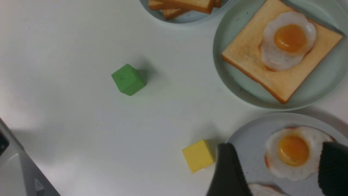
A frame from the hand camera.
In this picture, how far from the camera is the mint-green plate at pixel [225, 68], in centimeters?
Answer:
38.2
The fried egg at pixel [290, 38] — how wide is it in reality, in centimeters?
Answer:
8.6
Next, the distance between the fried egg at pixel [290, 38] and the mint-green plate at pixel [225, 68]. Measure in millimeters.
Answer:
96
